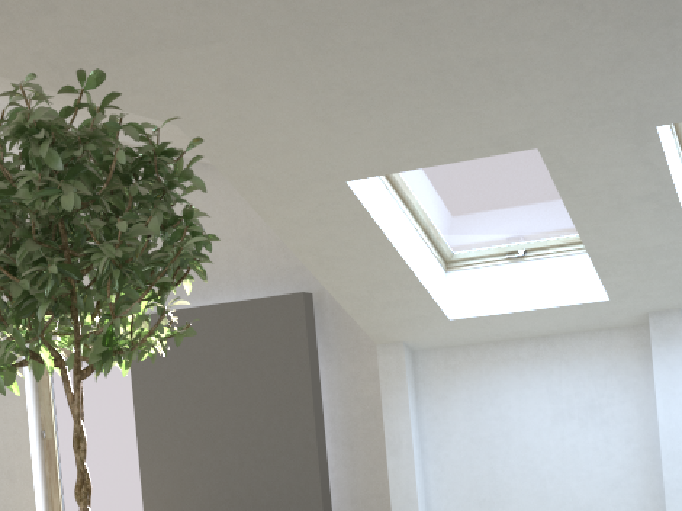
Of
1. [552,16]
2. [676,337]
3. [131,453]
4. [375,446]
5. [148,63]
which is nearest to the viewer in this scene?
[552,16]

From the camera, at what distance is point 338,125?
6641 millimetres

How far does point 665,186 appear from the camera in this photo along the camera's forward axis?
7.02 metres

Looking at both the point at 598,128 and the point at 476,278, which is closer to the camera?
the point at 598,128

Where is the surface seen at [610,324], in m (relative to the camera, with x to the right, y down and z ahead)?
(1.76, 0.46, 8.57)

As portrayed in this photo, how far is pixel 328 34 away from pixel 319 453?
466cm

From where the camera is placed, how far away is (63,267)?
269cm

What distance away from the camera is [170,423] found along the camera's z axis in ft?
34.0

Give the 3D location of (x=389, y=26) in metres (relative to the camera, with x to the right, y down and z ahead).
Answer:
(0.21, -1.00, 5.93)

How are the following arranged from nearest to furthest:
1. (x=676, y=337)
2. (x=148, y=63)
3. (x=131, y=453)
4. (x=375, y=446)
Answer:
(x=148, y=63) < (x=676, y=337) < (x=375, y=446) < (x=131, y=453)

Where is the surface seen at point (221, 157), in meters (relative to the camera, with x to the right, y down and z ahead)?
(-0.64, -0.51, 6.95)

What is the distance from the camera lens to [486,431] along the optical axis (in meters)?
8.86

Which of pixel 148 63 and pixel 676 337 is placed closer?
pixel 148 63

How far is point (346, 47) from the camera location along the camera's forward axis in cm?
608

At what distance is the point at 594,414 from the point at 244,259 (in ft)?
11.0

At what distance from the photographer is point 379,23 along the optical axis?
5920 mm

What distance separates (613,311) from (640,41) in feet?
9.15

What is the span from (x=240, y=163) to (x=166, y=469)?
13.5 ft

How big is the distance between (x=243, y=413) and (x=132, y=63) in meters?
4.45

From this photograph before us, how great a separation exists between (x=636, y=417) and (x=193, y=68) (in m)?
3.97

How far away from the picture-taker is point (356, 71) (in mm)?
6239

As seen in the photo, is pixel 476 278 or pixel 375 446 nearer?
pixel 476 278

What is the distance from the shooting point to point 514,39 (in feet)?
19.6
